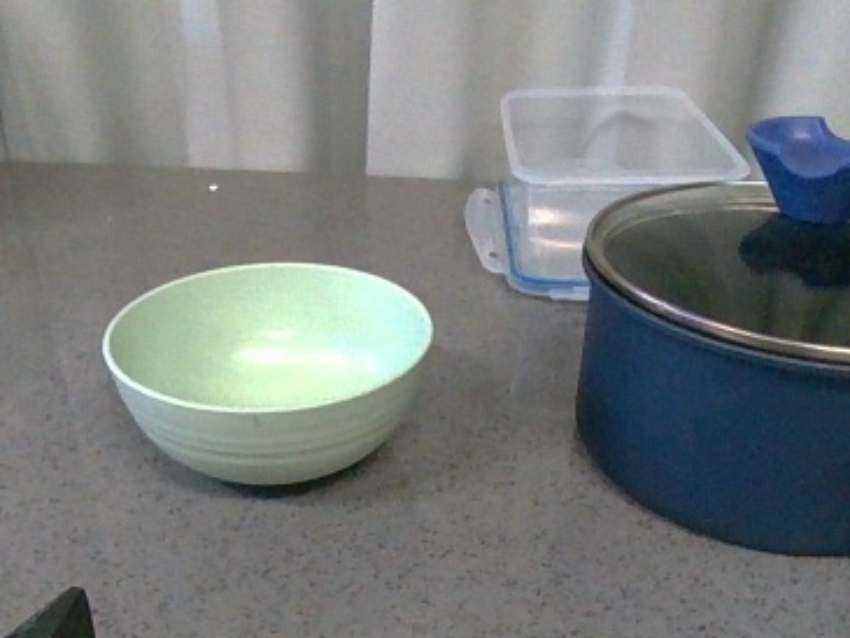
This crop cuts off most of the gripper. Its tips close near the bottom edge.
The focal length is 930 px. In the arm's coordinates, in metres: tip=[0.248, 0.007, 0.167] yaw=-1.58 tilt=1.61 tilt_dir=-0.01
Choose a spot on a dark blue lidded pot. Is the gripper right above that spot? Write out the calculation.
Dark blue lidded pot: pixel (811, 385)
Where the gripper would land: below the image
Error right in the image ≈ 0.131 m
Error up in the image ≈ 0.192 m
Image right, in the arm's axes = (cos(yaw), sin(yaw)) = (cos(-1.58), sin(-1.58)) = (-0.009, -1.000)
Image up, in the arm's axes = (-sin(yaw), cos(yaw)) = (1.000, -0.009)
Move = error right × image right + error up × image up = 0.131 × (-0.009, -1.000) + 0.192 × (1.000, -0.009) = (0.191, -0.133) m
Target = tip + move = (0.248, 0.007) + (0.191, -0.133) = (0.439, -0.126) m
Distance to move = √(0.191² + (-0.133)²) = 0.233 m
Lined up (within 0.02 m)? 0.233 ≥ 0.02, so no
